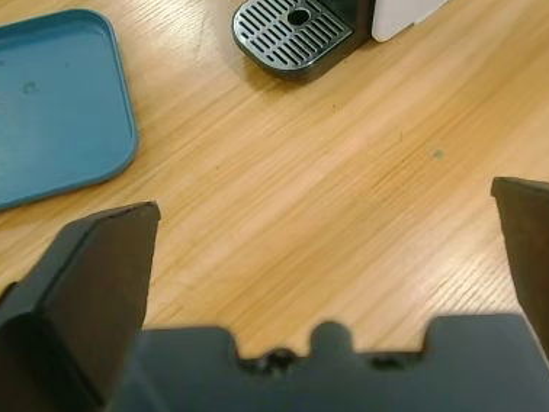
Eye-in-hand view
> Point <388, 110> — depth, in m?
0.352
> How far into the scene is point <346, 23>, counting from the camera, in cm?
35.5
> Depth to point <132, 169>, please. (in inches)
13.7
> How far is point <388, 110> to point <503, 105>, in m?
0.095
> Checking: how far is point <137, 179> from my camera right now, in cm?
34.5
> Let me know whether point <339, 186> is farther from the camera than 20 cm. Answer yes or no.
Yes.
